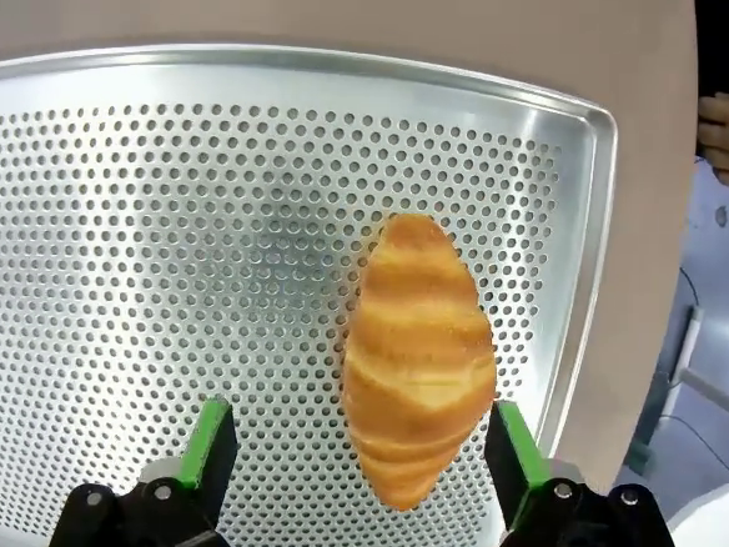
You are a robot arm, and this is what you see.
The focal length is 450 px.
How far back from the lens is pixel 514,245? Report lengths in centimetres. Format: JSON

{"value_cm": 21.6}

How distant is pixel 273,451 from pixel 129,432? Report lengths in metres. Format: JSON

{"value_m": 0.077}

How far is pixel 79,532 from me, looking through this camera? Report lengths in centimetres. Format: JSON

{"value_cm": 6.8}

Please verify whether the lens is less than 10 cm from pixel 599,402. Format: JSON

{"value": false}

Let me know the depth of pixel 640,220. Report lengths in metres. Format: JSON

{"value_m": 0.228}

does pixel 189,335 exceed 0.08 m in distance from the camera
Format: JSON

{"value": true}

